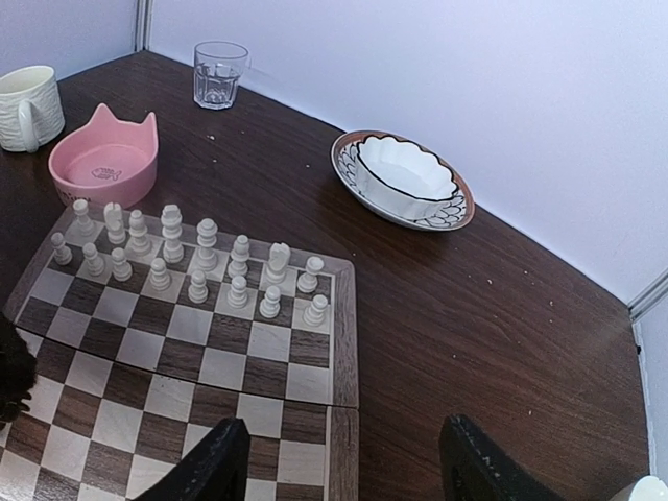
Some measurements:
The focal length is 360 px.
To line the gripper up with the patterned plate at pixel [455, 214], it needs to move fifteen centimetres to the right.
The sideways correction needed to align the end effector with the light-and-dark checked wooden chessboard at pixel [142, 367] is fourteen centimetres to the left.
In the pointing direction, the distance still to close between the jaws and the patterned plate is thirty-six centimetres.
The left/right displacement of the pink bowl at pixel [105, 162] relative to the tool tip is twenty-seven centimetres to the left.
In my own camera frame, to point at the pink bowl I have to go up.
